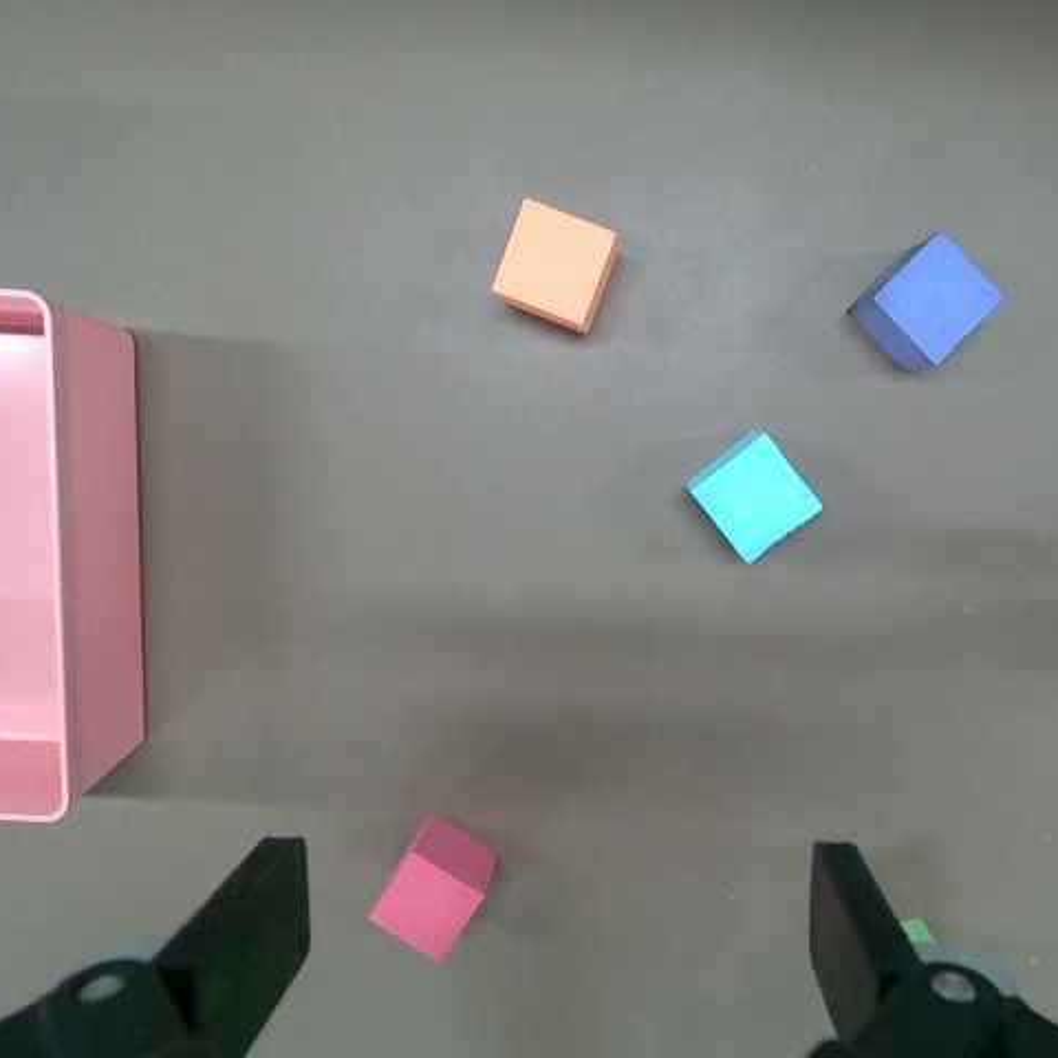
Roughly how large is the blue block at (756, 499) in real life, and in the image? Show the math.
Actual size ≈ 6.3 cm
Edge pixels: (723, 456), (784, 534)
Size in pixels = sqrt((784 - 723)^2 + (534 - 456)^2) = 99 px
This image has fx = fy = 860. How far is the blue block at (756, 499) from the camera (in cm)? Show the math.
Depth = focal length * actual size / size in pixels = 860 * 6.3 / 99 = 54.7 cm
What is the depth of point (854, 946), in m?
0.12
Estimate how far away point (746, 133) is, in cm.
56.5
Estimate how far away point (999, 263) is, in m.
0.57
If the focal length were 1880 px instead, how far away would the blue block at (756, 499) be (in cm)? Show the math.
Depth = focal length * actual size / size in pixels = 1880 * 6.3 / 99 = 119.6 cm
